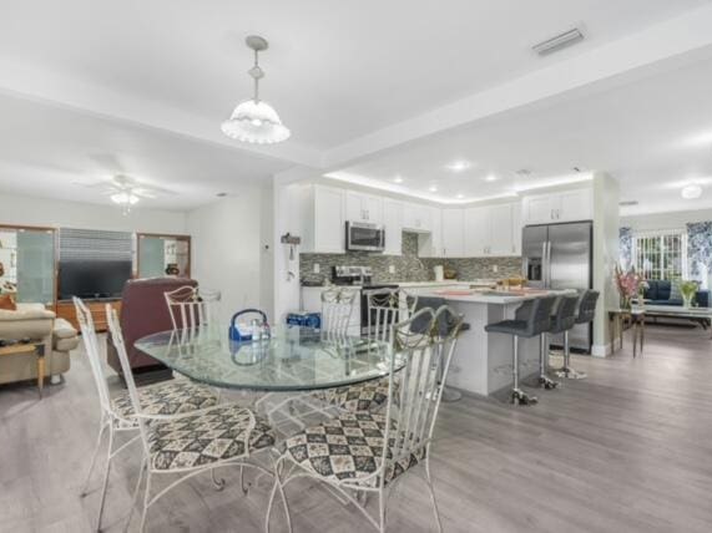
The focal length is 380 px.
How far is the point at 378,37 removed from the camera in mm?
2184

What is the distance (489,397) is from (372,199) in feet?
11.5

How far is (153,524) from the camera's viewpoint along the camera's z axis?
1.78 metres

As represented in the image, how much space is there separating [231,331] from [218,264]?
4697 mm

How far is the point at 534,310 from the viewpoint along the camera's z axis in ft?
10.3

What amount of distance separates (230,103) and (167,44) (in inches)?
31.4

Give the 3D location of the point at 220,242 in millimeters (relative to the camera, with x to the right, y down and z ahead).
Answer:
(-2432, -438, 6990)

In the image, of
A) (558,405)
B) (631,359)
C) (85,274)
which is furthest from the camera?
(85,274)

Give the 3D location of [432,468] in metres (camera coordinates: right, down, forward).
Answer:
(0.44, 1.17, 2.20)

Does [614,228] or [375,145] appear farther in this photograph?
[614,228]

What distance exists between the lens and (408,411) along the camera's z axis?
1446 millimetres

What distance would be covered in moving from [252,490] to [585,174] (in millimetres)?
5355

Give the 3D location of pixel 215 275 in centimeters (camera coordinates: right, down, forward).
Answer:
(-256, 17, 711)

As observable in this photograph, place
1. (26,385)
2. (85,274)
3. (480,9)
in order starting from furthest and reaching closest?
1. (85,274)
2. (26,385)
3. (480,9)

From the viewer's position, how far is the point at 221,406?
180 centimetres

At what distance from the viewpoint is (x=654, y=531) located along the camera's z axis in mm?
1656

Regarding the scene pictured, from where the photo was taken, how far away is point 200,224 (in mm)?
7748

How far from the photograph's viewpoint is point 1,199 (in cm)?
639

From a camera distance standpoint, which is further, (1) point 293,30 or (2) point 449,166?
(2) point 449,166

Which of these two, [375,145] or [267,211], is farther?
[267,211]

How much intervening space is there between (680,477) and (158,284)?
434 cm

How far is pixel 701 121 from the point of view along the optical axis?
3.27 metres

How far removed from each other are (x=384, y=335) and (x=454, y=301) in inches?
44.6
